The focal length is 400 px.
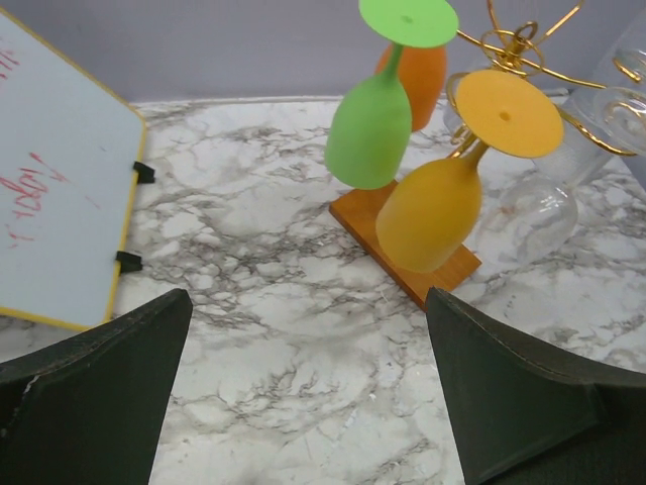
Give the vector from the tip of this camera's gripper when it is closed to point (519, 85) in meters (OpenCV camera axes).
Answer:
(0.139, -0.129, 0.119)

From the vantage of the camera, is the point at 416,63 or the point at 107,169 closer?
the point at 416,63

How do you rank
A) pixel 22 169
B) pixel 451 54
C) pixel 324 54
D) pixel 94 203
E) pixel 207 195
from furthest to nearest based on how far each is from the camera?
pixel 451 54 → pixel 324 54 → pixel 207 195 → pixel 94 203 → pixel 22 169

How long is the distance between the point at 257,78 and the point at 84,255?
0.419 metres

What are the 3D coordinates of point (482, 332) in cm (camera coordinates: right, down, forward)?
(3.9, 2.1, 9.9)

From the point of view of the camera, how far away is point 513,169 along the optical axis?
0.724m

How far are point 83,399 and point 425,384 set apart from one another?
0.477 meters

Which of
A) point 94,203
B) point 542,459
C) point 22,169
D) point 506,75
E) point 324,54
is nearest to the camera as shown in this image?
point 542,459

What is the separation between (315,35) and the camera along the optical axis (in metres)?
0.646

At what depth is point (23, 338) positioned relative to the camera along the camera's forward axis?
461 millimetres

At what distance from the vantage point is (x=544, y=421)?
7.1cm

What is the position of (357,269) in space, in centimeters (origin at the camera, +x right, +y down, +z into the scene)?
(4.5, 3.1, 57.2)

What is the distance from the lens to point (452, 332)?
12.0 centimetres

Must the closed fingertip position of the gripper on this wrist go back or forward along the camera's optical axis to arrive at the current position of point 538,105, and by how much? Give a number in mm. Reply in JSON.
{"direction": "forward", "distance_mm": 114}

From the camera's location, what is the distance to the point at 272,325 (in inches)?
20.16

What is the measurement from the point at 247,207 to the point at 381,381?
313 mm

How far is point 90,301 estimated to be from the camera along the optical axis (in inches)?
17.86

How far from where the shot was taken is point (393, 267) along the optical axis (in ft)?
1.832

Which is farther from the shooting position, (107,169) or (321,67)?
(321,67)

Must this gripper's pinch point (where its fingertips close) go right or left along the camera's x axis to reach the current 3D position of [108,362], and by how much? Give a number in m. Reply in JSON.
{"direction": "left", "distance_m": 0.045}

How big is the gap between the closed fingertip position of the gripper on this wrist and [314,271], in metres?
0.412

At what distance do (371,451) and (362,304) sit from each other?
18.1cm

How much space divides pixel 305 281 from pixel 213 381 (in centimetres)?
17.4

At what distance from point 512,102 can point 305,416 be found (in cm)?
38.7

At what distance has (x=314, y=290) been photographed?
546 millimetres

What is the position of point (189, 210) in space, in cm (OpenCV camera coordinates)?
(-20.2, -5.4, 58.3)

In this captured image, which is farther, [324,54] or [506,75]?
[324,54]
